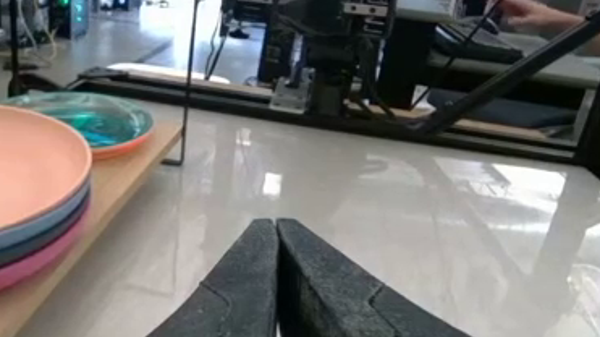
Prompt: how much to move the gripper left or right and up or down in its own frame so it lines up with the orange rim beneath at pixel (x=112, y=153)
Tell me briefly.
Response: Shift 0.113 meters left and 0.100 meters down.

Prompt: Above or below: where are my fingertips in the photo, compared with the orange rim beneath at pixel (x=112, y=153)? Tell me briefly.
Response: The fingertips appear below the orange rim beneath at pixel (x=112, y=153) in the photo.

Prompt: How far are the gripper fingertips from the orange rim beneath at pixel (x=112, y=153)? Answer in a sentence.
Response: The orange rim beneath at pixel (x=112, y=153) lies roughly 0.373 meters from the fingertips.

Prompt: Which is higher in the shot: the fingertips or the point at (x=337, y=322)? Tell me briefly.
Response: The fingertips are higher in the shot.

